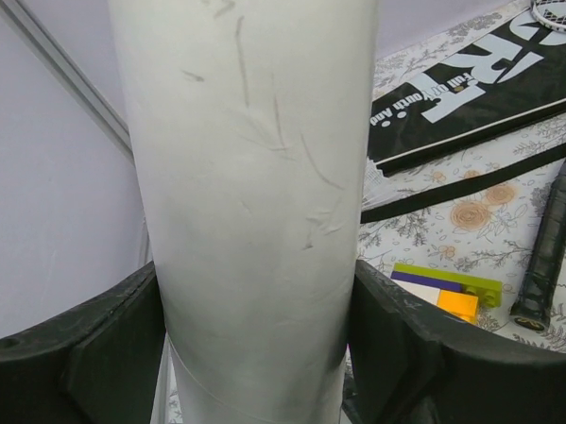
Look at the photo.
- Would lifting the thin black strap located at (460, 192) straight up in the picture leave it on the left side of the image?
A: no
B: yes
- A
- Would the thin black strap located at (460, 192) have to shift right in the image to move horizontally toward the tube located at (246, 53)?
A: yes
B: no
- B
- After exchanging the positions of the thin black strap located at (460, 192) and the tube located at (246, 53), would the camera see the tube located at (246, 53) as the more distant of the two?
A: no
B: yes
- B
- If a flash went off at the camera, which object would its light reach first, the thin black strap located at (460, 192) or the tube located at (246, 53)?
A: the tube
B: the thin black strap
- A
